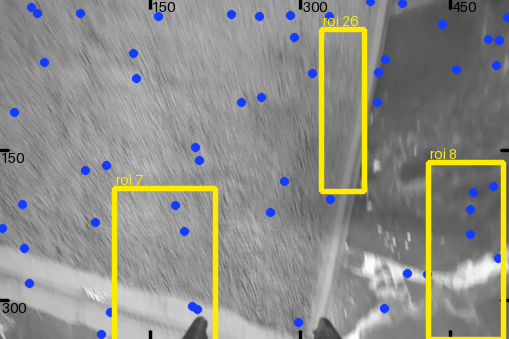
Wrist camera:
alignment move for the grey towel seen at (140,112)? Left: 8.0 cm, up: 4.9 cm
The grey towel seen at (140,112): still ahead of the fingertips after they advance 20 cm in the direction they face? No
